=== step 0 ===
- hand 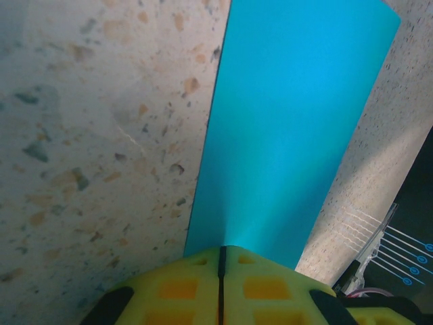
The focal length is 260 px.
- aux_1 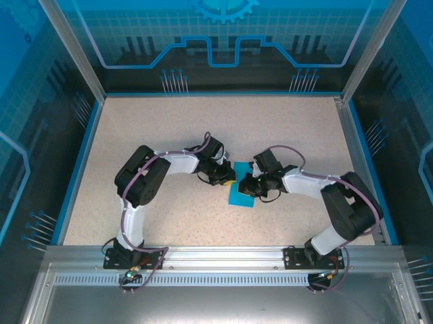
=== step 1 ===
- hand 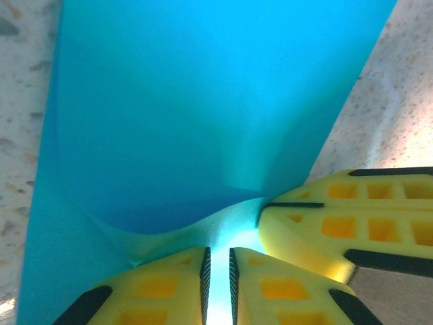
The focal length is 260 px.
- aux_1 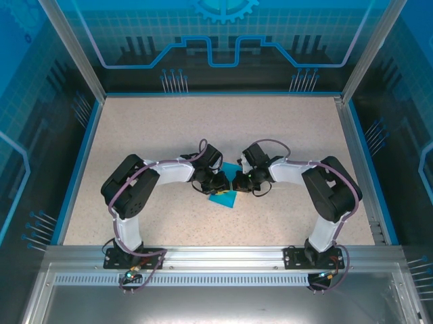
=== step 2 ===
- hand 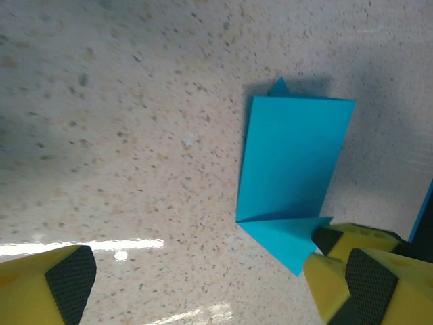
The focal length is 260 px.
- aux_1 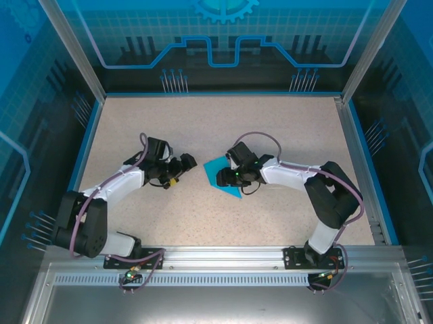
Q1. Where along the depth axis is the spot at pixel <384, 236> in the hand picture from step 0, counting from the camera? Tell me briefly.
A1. About 58.6 cm.

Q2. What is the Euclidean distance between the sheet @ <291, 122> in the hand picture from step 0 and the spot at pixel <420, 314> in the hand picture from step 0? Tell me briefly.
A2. That's roughly 10.9 cm.

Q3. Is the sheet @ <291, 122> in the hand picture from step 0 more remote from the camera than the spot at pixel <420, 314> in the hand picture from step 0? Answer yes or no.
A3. no

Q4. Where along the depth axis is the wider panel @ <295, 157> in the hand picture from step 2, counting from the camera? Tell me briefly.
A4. Depth: 20.5 cm.

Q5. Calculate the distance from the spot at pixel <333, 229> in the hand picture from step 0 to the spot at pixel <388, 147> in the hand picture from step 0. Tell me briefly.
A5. I get 9.2 cm.

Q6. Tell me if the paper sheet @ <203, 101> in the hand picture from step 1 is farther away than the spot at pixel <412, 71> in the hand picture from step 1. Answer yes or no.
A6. no

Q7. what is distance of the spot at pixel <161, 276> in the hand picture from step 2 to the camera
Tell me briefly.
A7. 17.3 cm, roughly.

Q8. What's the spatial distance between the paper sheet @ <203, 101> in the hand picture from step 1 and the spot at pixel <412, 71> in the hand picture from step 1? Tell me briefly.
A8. Close to 11.4 cm.

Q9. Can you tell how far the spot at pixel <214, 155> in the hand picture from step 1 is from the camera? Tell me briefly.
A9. Depth: 7.7 cm.

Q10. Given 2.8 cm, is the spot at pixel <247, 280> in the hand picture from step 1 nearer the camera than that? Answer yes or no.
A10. no

